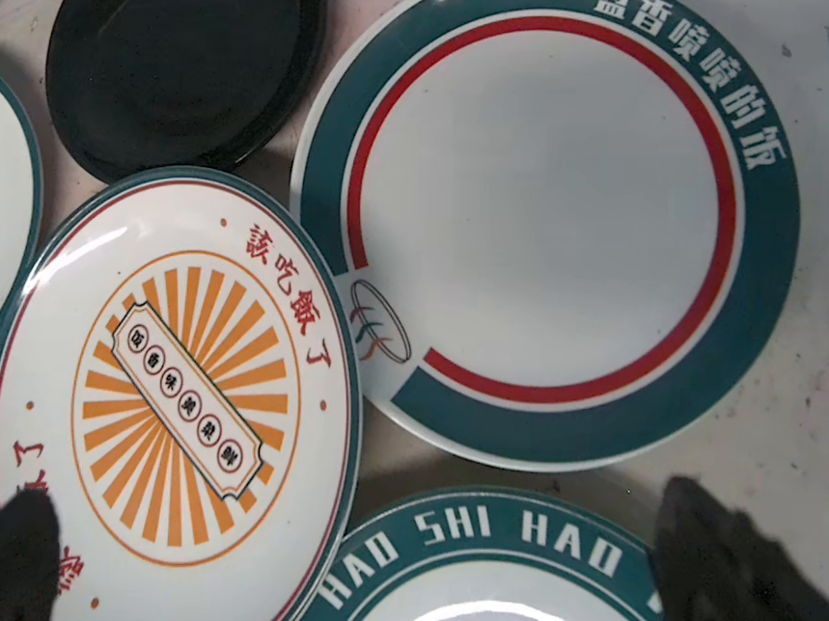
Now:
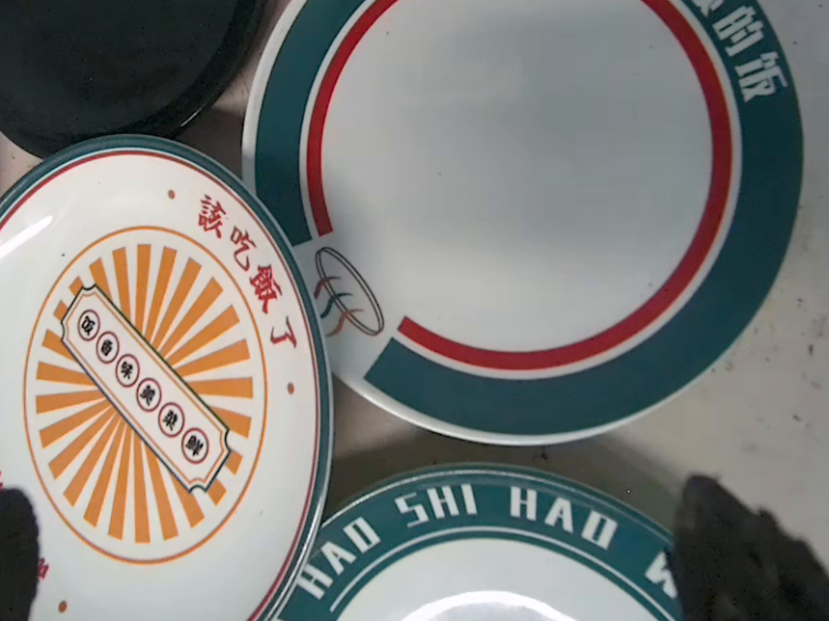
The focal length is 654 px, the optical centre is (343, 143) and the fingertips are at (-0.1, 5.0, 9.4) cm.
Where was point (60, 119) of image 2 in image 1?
[126, 149]
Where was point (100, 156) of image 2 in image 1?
[161, 184]
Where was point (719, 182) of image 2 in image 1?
[723, 241]
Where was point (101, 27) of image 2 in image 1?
[168, 71]
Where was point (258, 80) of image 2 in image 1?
[307, 126]
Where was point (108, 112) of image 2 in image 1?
[170, 146]
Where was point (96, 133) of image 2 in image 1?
[159, 164]
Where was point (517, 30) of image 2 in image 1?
[544, 95]
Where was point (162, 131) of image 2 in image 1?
[219, 165]
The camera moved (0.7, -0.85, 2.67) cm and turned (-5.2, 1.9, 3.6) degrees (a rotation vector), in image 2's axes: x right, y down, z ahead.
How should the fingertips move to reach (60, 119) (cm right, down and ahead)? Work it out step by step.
Same point in image 1: (126, 149)
Lens distortion: small
With the camera's turn undone = (126, 149) rotated by (5.2, -1.9, -3.6) degrees = (100, 104)
Parallax in x = 100 − 60 = 40 px
Pixels from centre = 100 − 343 = -243 px
Depth = (focal length × move right − pixels from centre × move ahead) / parallax = (654 × 0.7 − (-243) × 2.67) / 40 = (457.8 − (-648.81)) / 40 = 1106.61 / 40 = 27.7 cm
Right of the camera = (x − centre x) × depth / focal length = (60 − 343) × 27.7 / 654 = -12.0 cm
Down from the camera = (y − centre y) × depth / focal length = (119 − 143) × 27.7 / 654 = -1.0 cm
From the fingertips = (right, down, depth) − fingertips = (-12.0, -1.0, 27.7) − (-0.1, 5.0, 9.4) = (-11.9, -6.0, 18.3) cm
Is that point where the fingertips would close? no
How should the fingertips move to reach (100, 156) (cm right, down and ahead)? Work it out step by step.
Same point in image 1: (161, 184)
Lens distortion: small
With the camera's turn undone = (161, 184) rotated by (5.2, -1.9, -3.6) degrees = (139, 137)
Parallax in x = 139 − 100 = 39 px
Pixels from centre = 139 − 343 = -204 px
Depth = (focal length × move right − pixels from centre × move ahead) / parallax = (654 × 0.7 − (-204) × 2.67) / 39 = (457.8 − (-544.68)) / 39 = 1002.48 / 39 = 25.7 cm
Right of the camera = (x − centre x) × depth / focal length = (100 − 343) × 25.7 / 654 = -9.5 cm
Down from the camera = (y − centre y) × depth / focal length = (156 − 143) × 25.7 / 654 = 0.5 cm
From the fingertips = (right, down, depth) − fingertips = (-9.5, 0.5, 25.7) − (-0.1, 5.0, 9.4) = (-9.4, -4.5, 16.3) cm
Is that point where the fingertips would close? no
